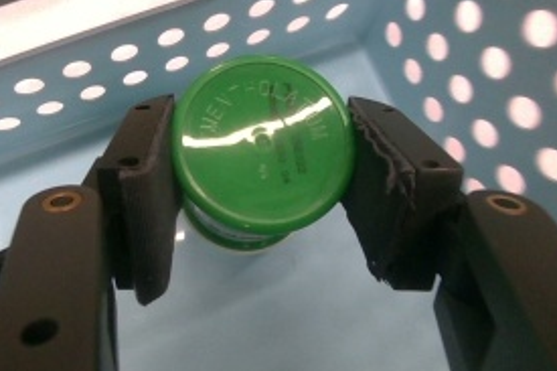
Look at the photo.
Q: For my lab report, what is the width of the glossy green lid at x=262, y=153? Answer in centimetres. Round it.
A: 4
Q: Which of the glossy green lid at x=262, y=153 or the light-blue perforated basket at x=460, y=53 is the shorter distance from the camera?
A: glossy green lid
